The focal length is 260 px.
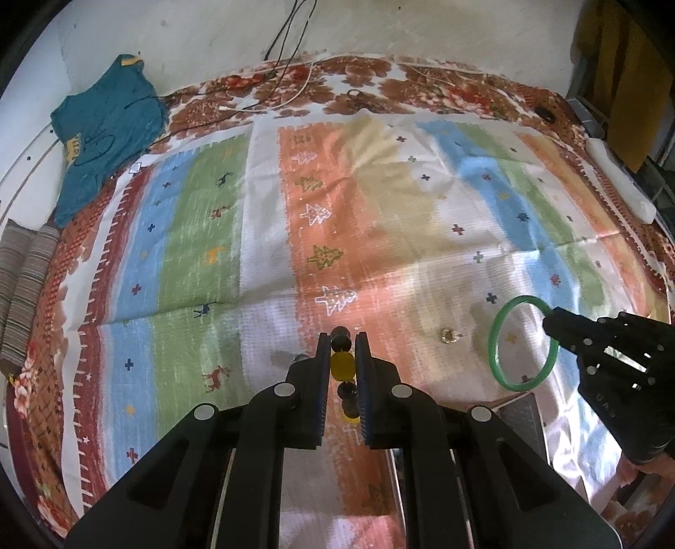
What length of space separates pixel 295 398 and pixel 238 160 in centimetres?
45.1

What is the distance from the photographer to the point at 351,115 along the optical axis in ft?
1.65

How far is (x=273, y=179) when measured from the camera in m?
0.38

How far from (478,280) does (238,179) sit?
389mm

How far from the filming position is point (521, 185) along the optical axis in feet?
1.34

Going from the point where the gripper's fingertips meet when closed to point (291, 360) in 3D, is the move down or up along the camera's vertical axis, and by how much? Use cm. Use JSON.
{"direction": "down", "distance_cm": 4.7}

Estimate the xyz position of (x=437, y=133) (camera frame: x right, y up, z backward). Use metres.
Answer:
(0.211, 0.320, -0.480)

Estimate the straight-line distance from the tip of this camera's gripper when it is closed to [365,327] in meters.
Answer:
0.14

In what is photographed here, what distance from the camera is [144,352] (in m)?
0.24

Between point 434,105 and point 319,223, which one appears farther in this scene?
point 434,105

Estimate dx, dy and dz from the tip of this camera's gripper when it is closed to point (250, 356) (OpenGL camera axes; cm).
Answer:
(-9.2, -4.4, -11.2)

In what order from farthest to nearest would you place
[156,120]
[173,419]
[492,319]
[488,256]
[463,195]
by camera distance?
[156,120], [463,195], [488,256], [492,319], [173,419]

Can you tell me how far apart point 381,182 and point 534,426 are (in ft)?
1.24

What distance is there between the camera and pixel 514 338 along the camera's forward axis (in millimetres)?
253

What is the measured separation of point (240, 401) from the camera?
0.22 meters

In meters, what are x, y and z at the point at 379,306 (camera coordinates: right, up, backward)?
(0.040, -0.030, -0.281)

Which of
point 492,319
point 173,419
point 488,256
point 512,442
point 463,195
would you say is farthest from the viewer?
point 463,195

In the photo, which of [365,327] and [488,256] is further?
[488,256]

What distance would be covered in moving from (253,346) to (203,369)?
63mm

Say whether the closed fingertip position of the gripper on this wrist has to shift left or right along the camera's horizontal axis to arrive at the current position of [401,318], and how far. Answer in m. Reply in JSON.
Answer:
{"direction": "right", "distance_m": 0.065}

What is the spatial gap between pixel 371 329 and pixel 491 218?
0.26 meters

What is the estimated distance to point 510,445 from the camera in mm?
46

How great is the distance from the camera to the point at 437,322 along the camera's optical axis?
27.4cm

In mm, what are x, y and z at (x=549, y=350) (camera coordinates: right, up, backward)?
(162, -56, -148)

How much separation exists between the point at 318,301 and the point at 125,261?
32.3 cm

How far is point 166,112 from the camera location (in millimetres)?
512

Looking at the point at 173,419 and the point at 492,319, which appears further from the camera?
the point at 492,319
